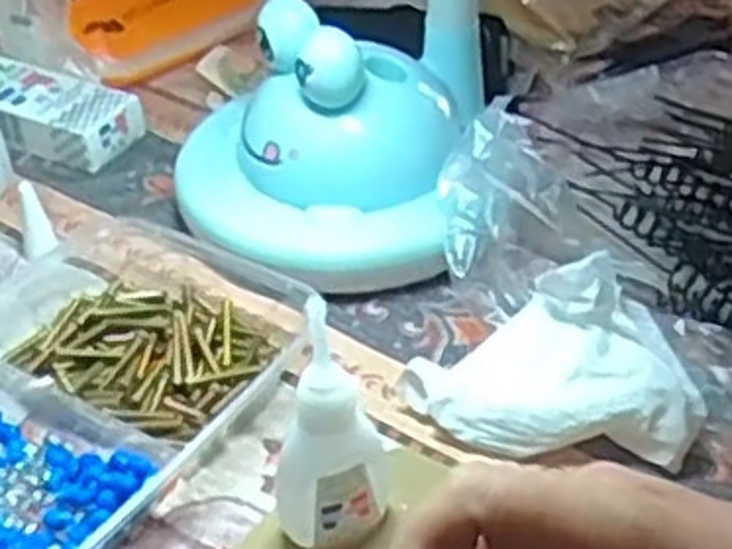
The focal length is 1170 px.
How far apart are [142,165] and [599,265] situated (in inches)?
9.75

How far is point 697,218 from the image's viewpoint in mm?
491

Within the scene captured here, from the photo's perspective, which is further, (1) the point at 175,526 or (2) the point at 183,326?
(2) the point at 183,326

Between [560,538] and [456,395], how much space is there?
0.134 m

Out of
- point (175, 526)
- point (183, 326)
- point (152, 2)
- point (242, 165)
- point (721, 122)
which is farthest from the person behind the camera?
point (152, 2)

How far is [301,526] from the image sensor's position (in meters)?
0.372

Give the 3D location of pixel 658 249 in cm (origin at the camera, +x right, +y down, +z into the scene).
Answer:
(12.2, -1.0, 47.9)

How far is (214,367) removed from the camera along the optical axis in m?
0.431

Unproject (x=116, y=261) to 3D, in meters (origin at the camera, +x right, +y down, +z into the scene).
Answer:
(-0.104, -0.006, 0.499)

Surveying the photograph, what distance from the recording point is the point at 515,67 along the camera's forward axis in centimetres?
61.5

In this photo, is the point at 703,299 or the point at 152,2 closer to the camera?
the point at 703,299

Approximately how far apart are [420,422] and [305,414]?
0.084 m

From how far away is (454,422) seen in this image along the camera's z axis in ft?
1.333

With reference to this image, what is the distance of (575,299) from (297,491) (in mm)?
120

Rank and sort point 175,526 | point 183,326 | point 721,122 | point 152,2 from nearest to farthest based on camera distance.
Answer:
point 175,526, point 183,326, point 721,122, point 152,2

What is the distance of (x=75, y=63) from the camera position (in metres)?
0.603

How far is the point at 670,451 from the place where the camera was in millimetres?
394

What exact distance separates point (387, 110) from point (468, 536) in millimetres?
243

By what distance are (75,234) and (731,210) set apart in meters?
0.282

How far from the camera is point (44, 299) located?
0.480 m

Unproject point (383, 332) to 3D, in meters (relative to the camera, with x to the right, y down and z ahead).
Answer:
(0.007, 0.023, 0.461)

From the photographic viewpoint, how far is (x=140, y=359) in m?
0.436

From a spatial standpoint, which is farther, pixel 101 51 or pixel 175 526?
pixel 101 51
